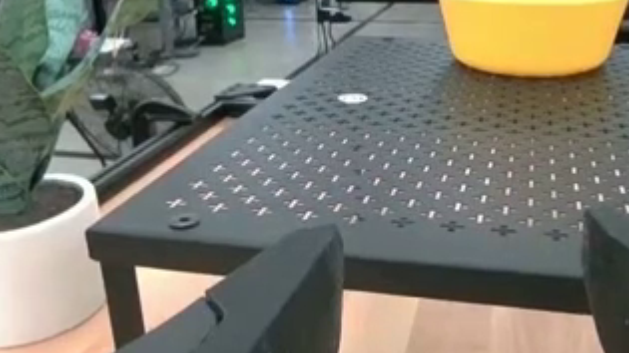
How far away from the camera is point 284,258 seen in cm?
8.9

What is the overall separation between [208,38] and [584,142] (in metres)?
3.833

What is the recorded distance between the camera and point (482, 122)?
0.958ft

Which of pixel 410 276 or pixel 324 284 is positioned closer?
pixel 324 284

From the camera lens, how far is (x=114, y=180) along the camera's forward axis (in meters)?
0.623

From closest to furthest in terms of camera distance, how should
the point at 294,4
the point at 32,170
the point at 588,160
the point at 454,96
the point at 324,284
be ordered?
the point at 324,284 < the point at 588,160 < the point at 454,96 < the point at 32,170 < the point at 294,4

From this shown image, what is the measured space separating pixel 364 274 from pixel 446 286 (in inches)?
0.97

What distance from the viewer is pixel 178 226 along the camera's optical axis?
0.719ft

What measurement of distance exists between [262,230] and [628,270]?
0.458 feet

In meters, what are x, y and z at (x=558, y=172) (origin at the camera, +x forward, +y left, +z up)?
(0.234, -0.092, 0.001)

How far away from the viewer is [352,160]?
261mm

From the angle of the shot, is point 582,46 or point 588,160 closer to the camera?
point 588,160

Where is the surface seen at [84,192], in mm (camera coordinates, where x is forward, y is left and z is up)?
(436, 145, -9)

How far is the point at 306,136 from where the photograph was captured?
11.43 inches

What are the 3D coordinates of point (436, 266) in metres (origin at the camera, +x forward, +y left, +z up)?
(0.183, -0.035, -0.025)

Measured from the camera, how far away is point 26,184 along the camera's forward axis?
1.382 feet

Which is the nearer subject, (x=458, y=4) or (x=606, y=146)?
(x=606, y=146)

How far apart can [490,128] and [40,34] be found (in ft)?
0.880

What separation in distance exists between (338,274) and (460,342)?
31.5cm

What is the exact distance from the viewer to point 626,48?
1.346 ft

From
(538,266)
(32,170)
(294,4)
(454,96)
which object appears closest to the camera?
(538,266)

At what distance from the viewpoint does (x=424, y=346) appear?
1.283 feet

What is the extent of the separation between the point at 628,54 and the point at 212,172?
0.292 metres
